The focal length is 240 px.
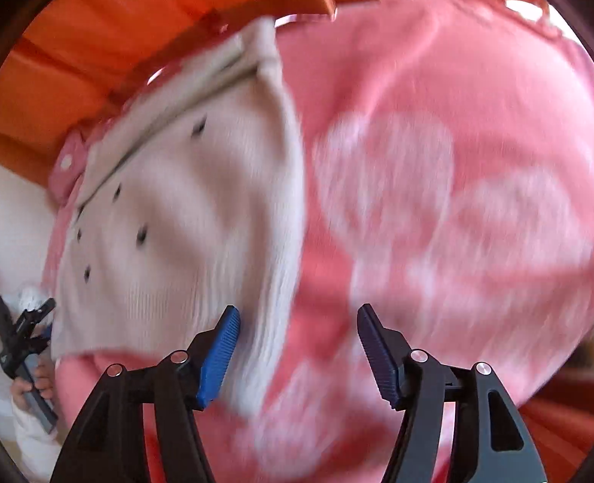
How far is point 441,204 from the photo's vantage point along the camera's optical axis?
0.377 ft

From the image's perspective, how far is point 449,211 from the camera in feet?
0.369

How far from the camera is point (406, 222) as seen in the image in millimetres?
120

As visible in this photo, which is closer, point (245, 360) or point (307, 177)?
point (245, 360)

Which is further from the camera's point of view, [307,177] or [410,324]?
[307,177]

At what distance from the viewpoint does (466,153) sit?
118 millimetres

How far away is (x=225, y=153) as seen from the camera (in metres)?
0.160

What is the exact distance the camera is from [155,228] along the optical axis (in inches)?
6.46

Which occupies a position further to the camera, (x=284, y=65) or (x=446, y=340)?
(x=284, y=65)

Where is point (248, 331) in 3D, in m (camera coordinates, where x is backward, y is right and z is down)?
(-0.116, -0.026, 0.048)

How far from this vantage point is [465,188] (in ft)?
0.366

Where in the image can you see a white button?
[66, 166]

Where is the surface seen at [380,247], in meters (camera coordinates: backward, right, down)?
(-0.121, 0.045, 0.003)

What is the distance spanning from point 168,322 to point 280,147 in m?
0.140

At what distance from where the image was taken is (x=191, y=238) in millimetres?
145

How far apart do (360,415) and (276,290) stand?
83 mm

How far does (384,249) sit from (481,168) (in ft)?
0.292

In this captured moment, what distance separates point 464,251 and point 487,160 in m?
0.069
